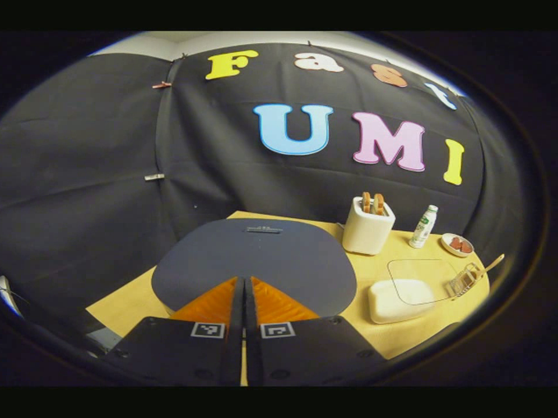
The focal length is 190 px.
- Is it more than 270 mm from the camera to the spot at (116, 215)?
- Yes.
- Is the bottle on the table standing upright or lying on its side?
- The bottle is standing upright.
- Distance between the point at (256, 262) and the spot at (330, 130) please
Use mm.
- 742 mm.
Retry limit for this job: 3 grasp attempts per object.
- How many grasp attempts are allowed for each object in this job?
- Up to 3 grasp attempts are allowed per object.
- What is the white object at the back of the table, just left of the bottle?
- A toaster with bread in it
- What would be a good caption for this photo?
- A gripper points at a table holding a toaster, a bottle and other items, in front of a black curtain decorated with colourful letters.
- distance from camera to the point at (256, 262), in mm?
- 160 mm.
